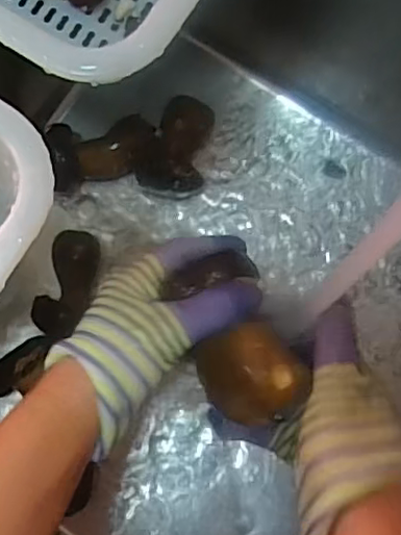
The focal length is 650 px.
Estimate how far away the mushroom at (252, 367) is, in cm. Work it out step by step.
Opposite edges: (211, 336), (289, 417)
Real span ≈ 6.3 cm
Span in pixels = √((289 - 211)² + (417 - 336)²) = 112 px
Depth = focal length · real span / span in pixels = 650 · 6.3 / 112 = 36.6 cm
